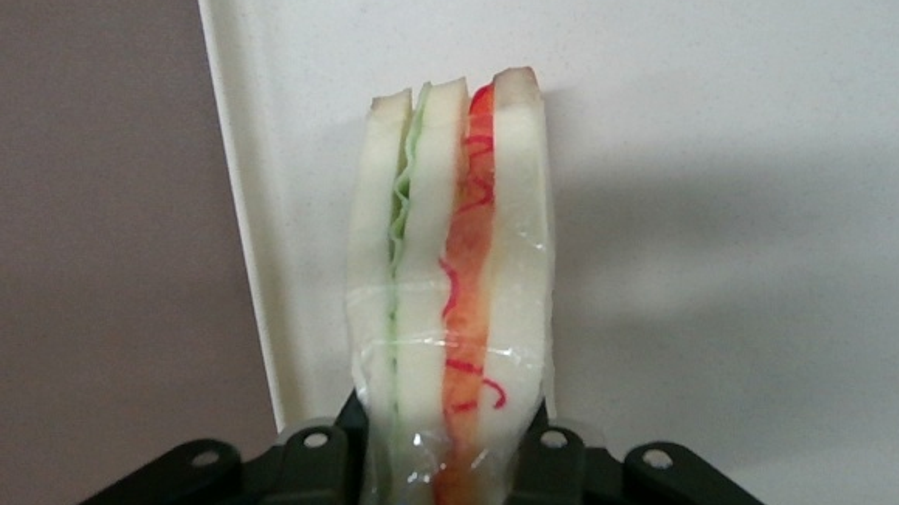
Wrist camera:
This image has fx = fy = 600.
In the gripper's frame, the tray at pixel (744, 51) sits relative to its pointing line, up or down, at 9 cm up.
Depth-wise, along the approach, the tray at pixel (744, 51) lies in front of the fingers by 5 cm.
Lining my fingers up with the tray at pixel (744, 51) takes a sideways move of 9 cm right.
